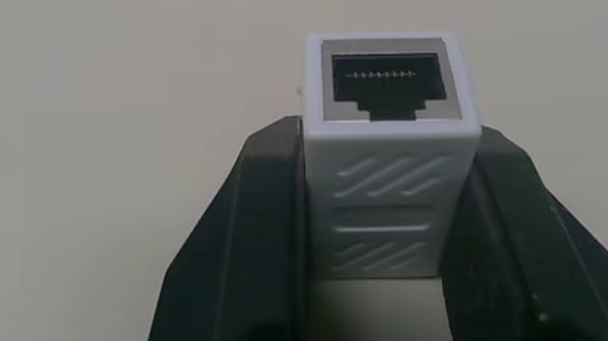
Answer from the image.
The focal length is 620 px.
Give me the width of the white coupler, please. Give it in cm. Answer in JSON.
Answer:
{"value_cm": 2.0}
